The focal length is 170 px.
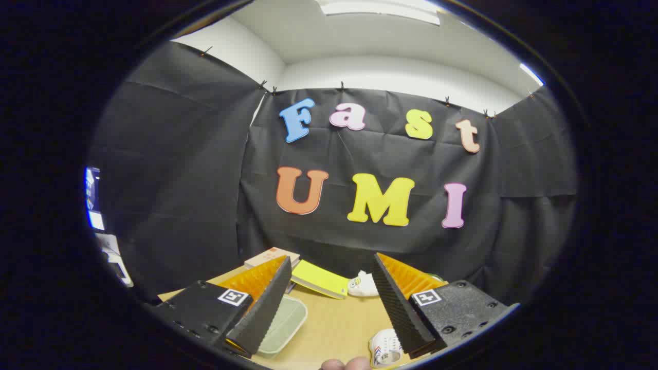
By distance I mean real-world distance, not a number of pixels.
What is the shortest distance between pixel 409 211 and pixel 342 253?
46.7cm

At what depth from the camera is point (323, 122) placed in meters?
1.03

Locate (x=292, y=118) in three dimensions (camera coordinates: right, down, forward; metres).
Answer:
(-0.298, -0.580, 1.066)

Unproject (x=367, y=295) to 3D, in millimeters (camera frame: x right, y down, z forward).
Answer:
(144, 520, 548)

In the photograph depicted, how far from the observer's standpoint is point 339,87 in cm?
110.1

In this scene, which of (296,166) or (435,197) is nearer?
(435,197)

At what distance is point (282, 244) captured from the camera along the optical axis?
93.3 cm

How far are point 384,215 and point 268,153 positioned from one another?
0.86 m

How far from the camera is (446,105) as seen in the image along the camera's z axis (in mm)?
902

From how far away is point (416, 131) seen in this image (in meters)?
0.91

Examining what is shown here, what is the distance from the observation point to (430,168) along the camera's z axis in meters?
0.87

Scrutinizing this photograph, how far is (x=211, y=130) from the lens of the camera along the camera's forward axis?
73.9 cm

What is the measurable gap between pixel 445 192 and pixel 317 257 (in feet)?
2.92

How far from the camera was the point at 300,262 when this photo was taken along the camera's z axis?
672mm

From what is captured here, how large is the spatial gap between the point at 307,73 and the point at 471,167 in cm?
167.0

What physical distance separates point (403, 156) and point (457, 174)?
40.2 centimetres

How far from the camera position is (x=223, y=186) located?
88.6 centimetres

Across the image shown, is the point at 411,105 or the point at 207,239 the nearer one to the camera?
the point at 207,239

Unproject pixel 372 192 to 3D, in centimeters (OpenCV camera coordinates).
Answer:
(21.9, 2.3, 91.2)

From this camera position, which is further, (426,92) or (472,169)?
(426,92)

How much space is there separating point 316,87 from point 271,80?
493 mm
